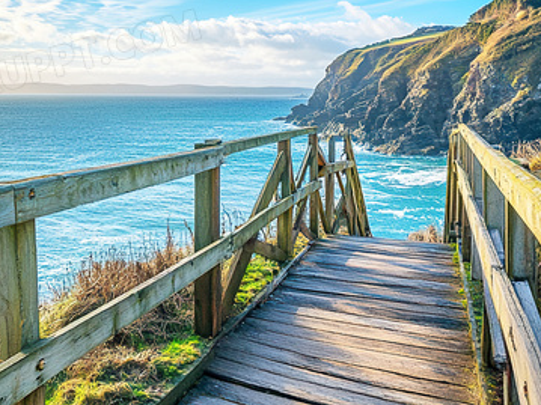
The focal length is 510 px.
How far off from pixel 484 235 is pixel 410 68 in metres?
57.8

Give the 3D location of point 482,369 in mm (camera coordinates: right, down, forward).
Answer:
(1223, 965, 2921)

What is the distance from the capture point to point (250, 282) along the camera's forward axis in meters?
4.63

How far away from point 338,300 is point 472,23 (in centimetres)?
5543

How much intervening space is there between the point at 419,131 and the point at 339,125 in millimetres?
17023

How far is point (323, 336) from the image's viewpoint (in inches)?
144

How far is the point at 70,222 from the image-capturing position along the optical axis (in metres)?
19.2

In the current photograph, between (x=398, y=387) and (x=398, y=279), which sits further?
(x=398, y=279)

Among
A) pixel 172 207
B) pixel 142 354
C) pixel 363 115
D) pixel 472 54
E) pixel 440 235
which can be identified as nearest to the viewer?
pixel 142 354

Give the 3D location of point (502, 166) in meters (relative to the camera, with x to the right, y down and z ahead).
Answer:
(1.09, -0.17, 2.40)

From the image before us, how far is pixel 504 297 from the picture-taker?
196 centimetres

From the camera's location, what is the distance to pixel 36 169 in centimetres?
3353

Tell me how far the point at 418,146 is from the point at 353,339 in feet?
145

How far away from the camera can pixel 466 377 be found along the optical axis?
304cm

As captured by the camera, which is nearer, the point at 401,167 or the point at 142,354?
the point at 142,354

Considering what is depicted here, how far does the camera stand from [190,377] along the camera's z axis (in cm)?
300

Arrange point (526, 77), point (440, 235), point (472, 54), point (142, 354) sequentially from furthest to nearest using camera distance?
1. point (472, 54)
2. point (526, 77)
3. point (440, 235)
4. point (142, 354)

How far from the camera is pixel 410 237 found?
40.1 ft

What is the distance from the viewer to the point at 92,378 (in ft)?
9.41

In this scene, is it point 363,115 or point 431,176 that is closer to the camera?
point 431,176

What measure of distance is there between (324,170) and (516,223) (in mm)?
4173

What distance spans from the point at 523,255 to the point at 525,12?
48.3m

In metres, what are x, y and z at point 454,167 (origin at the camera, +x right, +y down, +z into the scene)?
(2.32, -0.43, 6.47)
